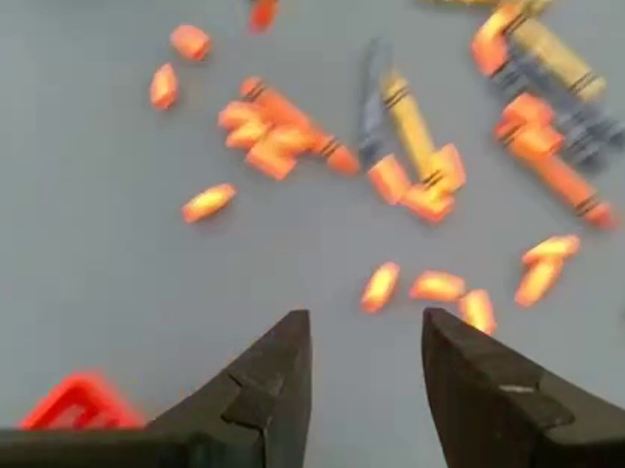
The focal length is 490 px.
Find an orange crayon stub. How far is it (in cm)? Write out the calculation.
Pixel: (380, 286)
Edge pixels: (368, 312), (392, 264)
Apparent size = sqrt((392 - 368)**2 + (312 - 264)**2) = 54 px
Actual size ~ 3.0 cm
Distance = focal length * actual size / apparent size = 490 * 3.0 / 54 = 27.2 cm
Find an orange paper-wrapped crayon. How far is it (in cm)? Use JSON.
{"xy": [470, 308], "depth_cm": 26.1}
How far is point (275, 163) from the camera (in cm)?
28.8
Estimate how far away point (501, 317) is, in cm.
26.5
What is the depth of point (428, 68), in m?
0.321
